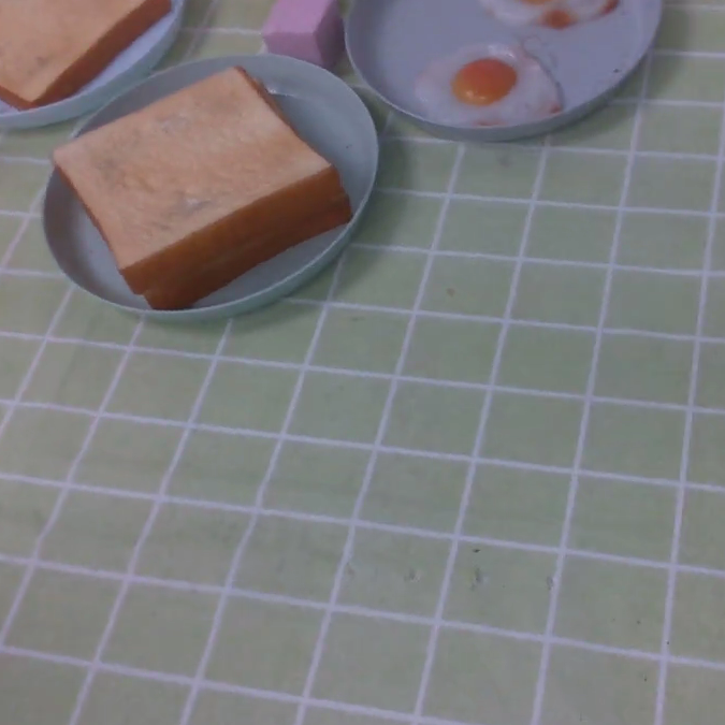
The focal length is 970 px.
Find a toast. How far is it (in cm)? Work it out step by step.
Position in the image: (197, 175)
Edge pixels: (100, 232), (299, 136)
Span in pixels = √((299 − 100)² + (232 − 136)²) = 221 px
Physical span ≈ 11.2 cm
Distance from the camera = focal length × physical span ÷ span in pixels = 970 × 11.2 ÷ 221 = 49.2 cm
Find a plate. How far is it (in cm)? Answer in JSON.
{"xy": [320, 103], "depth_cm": 57.3}
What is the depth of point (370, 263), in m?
0.519
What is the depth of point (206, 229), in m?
0.480
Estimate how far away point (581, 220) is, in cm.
51.7
